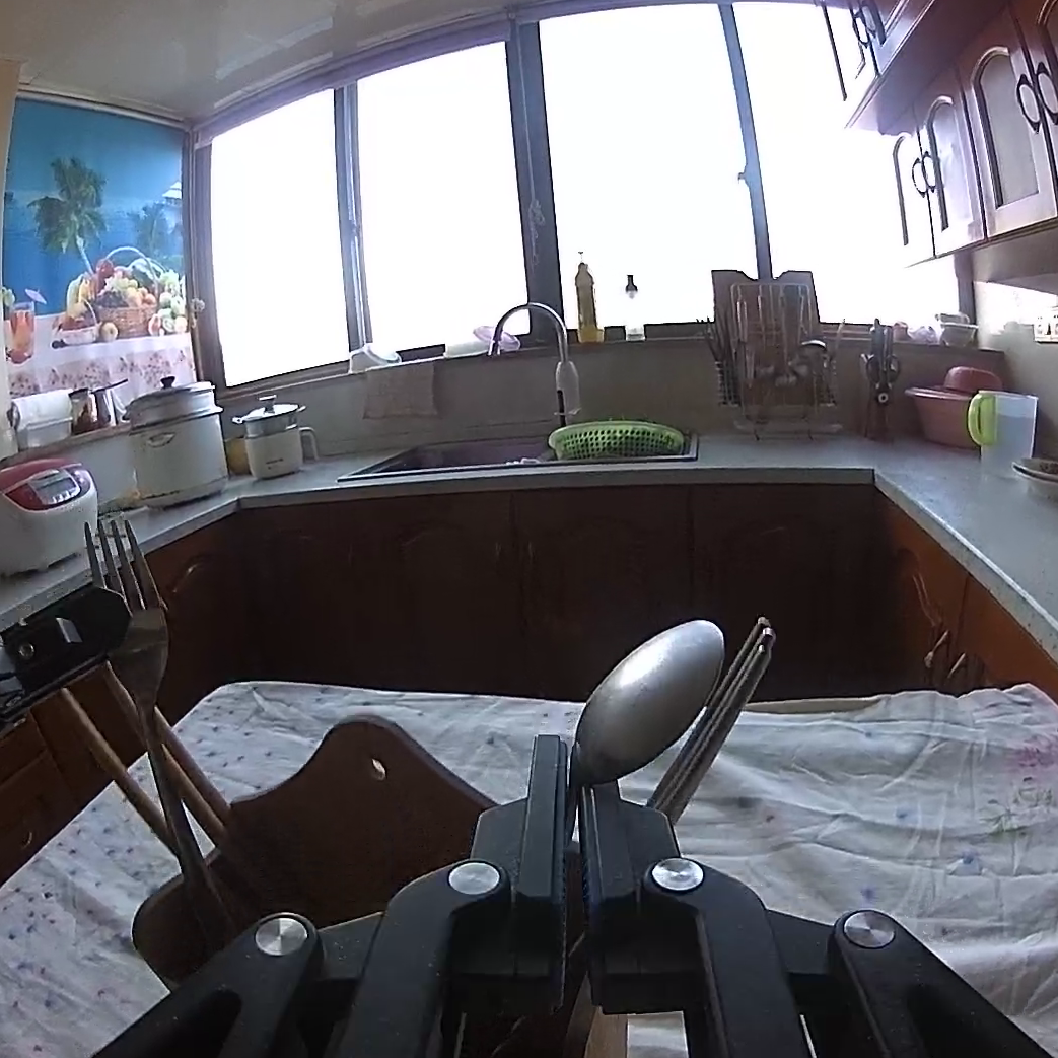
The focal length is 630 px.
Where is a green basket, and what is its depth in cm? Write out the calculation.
Position in the image: (586, 442)
Edges: (549, 443), (684, 435)
Span in pixels = sqrt((684 - 549)^2 + (443 - 435)^2) = 135 px
True span ≈ 28.9 cm
Depth = focal length * true span / span in pixels = 630 * 28.9 / 135 = 134.9 cm
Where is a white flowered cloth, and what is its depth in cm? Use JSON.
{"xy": [969, 818], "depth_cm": 31.3}
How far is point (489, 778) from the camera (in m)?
0.419
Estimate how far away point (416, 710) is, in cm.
50.3
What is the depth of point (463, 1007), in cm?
6.7
